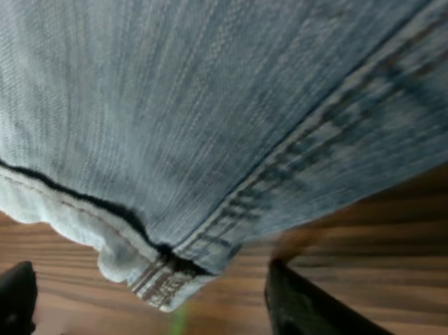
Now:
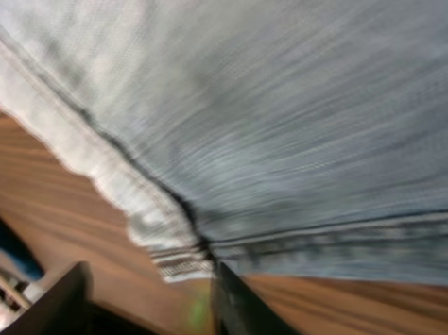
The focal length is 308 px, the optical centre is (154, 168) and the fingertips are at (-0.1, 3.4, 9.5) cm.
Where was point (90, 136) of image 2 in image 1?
[8, 176]
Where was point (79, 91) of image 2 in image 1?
out of view
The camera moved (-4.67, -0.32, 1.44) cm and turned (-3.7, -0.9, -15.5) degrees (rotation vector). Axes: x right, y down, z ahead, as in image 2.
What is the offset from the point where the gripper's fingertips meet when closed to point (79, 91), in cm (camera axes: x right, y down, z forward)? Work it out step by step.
Match in image 1: out of view, so can't triangulate
Depth ≈ 10.9 cm
Right of the camera = (x - centre x) × depth / focal length = (79 - 154) × 10.9 / 308 = -2.7 cm
Down from the camera = (y - centre y) × depth / focal length = (91 - 168) × 10.9 / 308 = -2.7 cm
From the fingertips = (right, down, depth) - fingertips = (-2.7, -2.7, 10.9) - (-0.1, 3.4, 9.5) = (-2.6, -6.1, 1.4) cm
Between the fingers? no
